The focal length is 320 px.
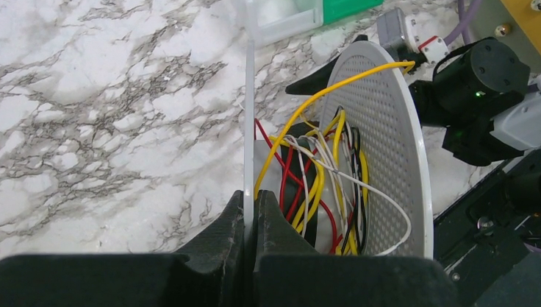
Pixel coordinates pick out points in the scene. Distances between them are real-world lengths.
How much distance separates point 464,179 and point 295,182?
469 mm

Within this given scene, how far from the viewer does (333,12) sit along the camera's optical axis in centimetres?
49.8

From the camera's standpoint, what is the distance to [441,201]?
503 millimetres

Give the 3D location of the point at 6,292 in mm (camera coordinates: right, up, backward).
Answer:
(-26, -14, -31)

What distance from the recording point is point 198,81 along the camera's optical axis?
1.553 ft

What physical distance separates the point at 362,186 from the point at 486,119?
0.274 metres

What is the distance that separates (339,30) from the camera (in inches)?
21.16

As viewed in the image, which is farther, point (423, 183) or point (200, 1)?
point (200, 1)

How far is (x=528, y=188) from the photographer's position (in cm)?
47.4

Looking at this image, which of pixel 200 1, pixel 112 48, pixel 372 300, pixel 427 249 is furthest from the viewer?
pixel 200 1

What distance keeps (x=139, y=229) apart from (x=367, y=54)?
366 mm

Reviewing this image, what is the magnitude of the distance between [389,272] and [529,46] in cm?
63.7

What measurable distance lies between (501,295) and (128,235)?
557 mm

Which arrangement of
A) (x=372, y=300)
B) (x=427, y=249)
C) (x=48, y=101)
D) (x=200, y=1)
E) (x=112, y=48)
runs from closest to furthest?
(x=372, y=300) → (x=427, y=249) → (x=48, y=101) → (x=112, y=48) → (x=200, y=1)

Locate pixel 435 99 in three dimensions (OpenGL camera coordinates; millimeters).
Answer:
(184, 61, -353)

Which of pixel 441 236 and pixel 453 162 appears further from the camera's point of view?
pixel 453 162

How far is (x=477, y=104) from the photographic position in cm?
32.7

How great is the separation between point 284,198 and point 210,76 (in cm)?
35.8

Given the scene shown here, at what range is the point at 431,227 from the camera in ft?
0.364

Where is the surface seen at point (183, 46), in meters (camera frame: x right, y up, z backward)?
(-0.131, 0.162, -0.481)

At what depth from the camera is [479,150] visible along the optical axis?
374mm

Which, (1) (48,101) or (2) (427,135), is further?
(2) (427,135)

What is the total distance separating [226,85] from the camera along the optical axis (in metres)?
0.479
